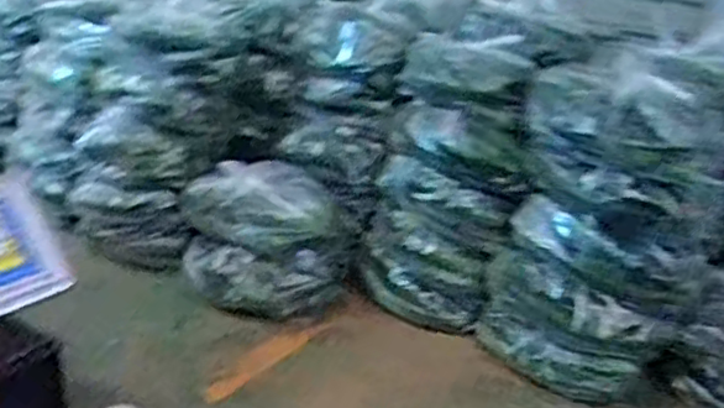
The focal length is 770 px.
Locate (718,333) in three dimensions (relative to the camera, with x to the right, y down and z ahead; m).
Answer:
(0.706, 0.256, 1.532)

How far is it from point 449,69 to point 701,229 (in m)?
0.630

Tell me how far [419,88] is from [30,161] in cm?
110.6

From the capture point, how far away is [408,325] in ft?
5.852

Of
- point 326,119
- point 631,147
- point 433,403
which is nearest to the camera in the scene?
point 631,147

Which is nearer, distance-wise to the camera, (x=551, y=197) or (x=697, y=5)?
(x=551, y=197)

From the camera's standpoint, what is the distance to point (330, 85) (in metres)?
1.972

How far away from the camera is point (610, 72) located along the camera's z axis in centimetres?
163.5

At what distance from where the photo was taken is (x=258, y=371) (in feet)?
5.498

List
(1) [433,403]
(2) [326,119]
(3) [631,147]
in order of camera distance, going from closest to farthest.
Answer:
(3) [631,147], (1) [433,403], (2) [326,119]

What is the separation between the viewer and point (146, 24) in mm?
1899

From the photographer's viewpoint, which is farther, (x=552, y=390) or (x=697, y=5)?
(x=697, y=5)

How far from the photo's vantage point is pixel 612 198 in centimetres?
149.0

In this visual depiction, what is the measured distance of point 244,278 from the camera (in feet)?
5.668

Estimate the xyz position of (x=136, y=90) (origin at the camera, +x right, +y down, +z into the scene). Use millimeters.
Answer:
(-520, -261, 1783)

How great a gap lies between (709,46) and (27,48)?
1.809m

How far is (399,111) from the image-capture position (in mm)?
1855

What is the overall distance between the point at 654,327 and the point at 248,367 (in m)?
0.839

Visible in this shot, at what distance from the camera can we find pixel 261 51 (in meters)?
1.955

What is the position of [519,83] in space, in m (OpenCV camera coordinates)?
(0.331, -0.253, 1.627)

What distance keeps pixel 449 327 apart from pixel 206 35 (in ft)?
2.844

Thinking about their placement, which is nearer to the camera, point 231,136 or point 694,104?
point 694,104

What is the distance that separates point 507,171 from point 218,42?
0.736m
